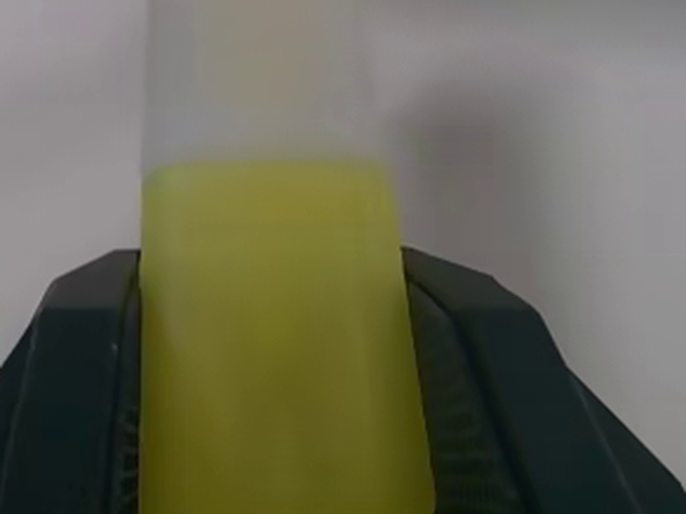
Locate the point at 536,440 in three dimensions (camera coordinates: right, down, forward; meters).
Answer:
(0.013, 0.013, 0.068)

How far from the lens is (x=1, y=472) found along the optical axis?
0.200 ft

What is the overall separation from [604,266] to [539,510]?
9.7 centimetres

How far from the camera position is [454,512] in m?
0.074

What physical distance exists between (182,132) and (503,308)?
3.5cm

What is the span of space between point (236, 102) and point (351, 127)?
0.012 metres

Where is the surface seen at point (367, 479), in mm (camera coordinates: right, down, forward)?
(2, 18, 77)

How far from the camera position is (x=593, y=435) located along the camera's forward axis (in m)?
0.069

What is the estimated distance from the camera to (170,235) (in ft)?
0.277

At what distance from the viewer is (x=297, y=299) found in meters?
0.082

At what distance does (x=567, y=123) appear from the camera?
17.6cm

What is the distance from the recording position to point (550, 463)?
0.219 feet

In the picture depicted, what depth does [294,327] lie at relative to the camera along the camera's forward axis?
0.081 meters

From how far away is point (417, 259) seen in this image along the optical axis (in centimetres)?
9.0

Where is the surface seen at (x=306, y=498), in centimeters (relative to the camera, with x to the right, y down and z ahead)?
(-0.3, 1.9, 7.6)

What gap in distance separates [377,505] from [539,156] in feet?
0.348
